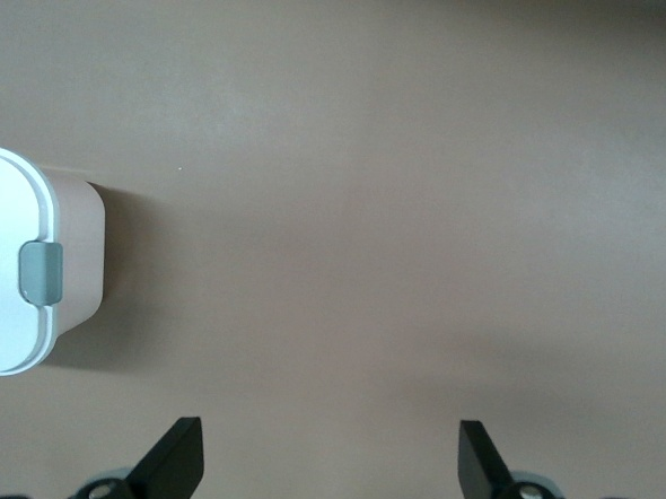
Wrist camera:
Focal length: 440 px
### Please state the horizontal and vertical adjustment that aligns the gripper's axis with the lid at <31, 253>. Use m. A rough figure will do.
Left 0.31m / up 0.05m.

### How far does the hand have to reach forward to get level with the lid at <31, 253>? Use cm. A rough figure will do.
Roughly 27cm.

